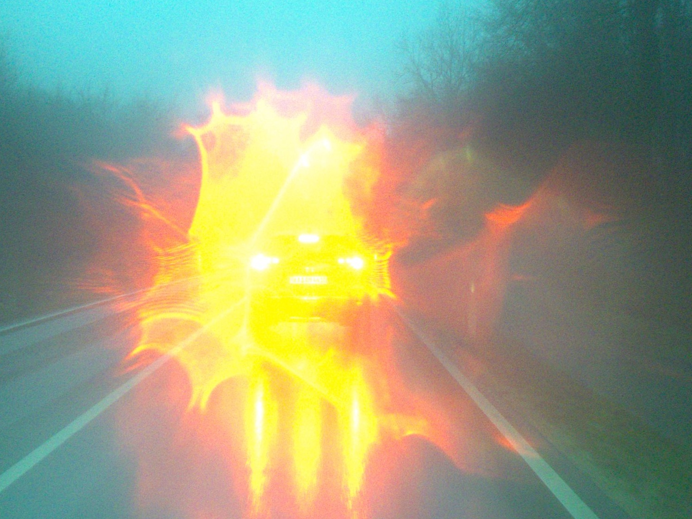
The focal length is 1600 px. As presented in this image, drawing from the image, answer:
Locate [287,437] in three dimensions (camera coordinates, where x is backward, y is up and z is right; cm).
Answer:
(-2111, -234, -77)

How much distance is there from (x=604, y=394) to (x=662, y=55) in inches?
1188

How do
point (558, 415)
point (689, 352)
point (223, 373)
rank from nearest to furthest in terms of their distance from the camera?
point (558, 415), point (223, 373), point (689, 352)

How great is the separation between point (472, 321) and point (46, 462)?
558 inches

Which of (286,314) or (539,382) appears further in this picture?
(286,314)

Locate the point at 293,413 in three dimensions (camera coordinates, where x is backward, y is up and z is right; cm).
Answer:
(-2110, -202, -70)

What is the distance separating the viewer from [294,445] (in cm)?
2104

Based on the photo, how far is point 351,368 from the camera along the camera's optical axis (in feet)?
70.0

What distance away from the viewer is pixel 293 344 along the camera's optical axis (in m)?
21.2

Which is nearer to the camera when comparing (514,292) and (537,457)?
(537,457)

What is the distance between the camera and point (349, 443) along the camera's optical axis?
2124cm

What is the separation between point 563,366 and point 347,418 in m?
3.98

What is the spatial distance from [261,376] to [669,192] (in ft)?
81.4

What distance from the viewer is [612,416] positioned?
14115 millimetres

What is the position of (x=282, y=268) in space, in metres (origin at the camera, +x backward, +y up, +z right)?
(-21.25, -0.12, -0.85)

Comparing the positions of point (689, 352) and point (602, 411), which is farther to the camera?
point (689, 352)

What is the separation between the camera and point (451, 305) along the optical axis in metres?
24.2

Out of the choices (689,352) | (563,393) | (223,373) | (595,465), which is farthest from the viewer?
(689,352)

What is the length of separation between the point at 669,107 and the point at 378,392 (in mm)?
24657

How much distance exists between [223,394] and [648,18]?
2533 centimetres

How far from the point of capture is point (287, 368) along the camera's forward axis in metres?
21.4

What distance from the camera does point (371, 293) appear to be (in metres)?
21.3

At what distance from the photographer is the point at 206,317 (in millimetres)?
21062
